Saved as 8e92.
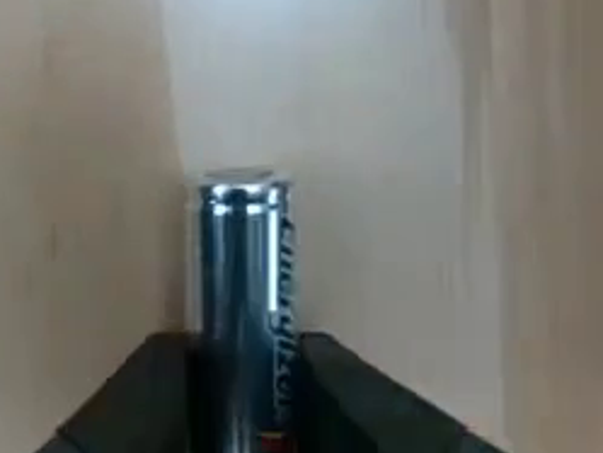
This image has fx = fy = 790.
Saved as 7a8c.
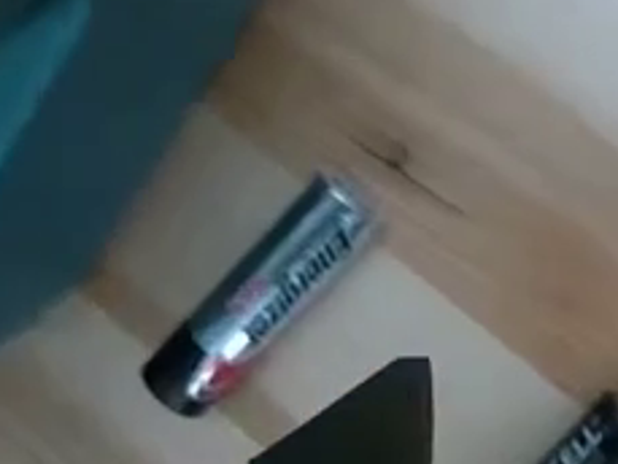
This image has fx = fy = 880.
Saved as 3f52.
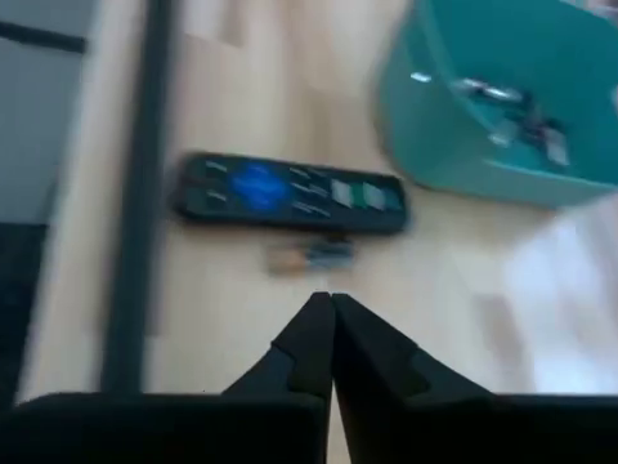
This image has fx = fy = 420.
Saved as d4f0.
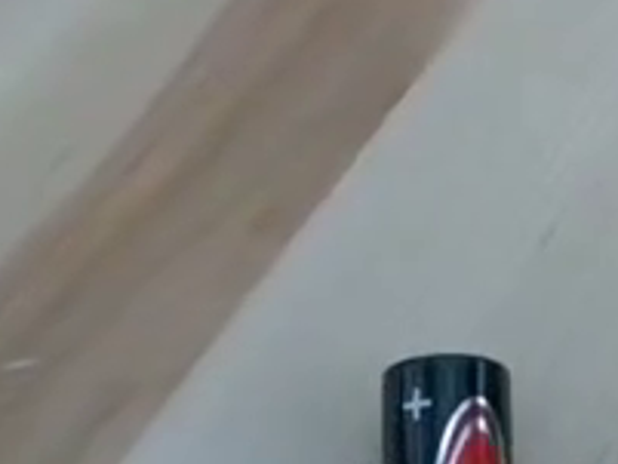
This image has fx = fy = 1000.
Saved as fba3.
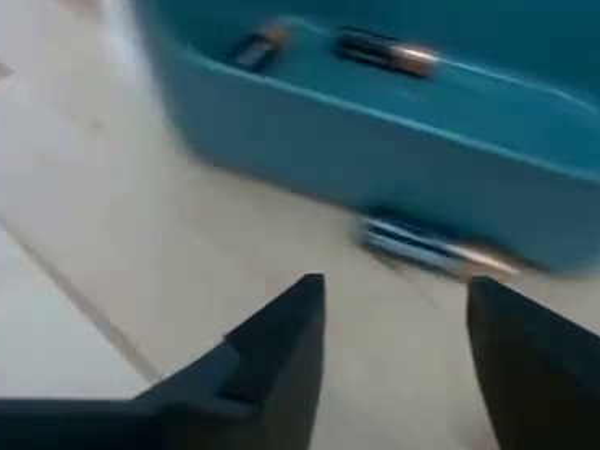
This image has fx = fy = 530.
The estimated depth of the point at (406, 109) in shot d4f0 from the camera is 11.2 centimeters.
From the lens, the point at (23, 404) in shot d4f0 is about 10.0 centimeters away.
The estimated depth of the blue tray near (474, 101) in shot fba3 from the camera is 23.8 centimeters.
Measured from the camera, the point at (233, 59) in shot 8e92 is 9.5 centimeters away.
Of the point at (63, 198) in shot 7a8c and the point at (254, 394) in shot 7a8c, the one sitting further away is the point at (254, 394) in shot 7a8c.
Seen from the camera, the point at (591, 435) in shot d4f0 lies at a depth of 9.7 centimeters.
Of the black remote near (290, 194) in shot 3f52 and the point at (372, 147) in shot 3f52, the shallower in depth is the black remote near (290, 194) in shot 3f52.
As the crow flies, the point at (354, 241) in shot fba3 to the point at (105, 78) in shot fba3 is 13.8 centimeters.
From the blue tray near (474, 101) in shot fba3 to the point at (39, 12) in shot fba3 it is 22.2 centimeters.
